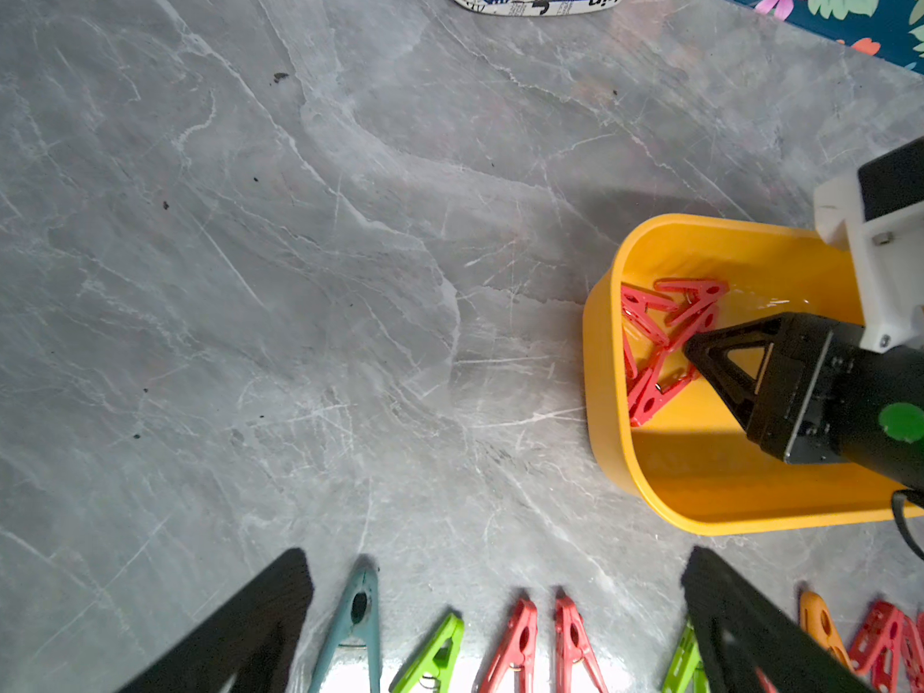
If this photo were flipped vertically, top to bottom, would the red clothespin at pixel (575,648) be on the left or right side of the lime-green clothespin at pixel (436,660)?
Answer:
Right.
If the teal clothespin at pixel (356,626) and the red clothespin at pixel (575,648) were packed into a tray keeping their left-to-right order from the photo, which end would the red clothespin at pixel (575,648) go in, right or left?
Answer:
Right.
